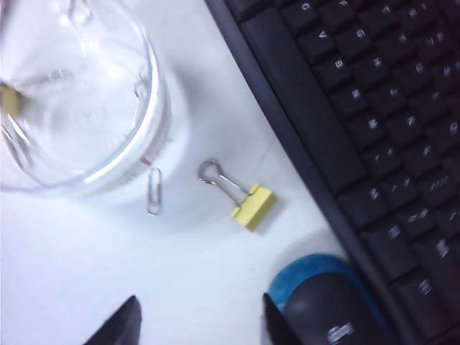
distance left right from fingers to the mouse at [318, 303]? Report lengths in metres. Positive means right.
0.051
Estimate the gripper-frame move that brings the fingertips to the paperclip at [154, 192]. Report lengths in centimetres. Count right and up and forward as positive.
[-4.1, -3.1, 9.7]
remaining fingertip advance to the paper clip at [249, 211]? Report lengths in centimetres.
8.7
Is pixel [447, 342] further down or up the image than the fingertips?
down
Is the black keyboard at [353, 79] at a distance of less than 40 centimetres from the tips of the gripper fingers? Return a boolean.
true
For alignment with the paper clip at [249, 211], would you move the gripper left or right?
right
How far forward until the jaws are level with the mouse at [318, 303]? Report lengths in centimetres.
4.6
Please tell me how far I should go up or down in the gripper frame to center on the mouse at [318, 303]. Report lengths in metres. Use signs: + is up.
-0.062
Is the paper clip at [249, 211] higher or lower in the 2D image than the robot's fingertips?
higher
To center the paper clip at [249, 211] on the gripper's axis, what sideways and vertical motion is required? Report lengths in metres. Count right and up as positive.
[0.016, -0.037]
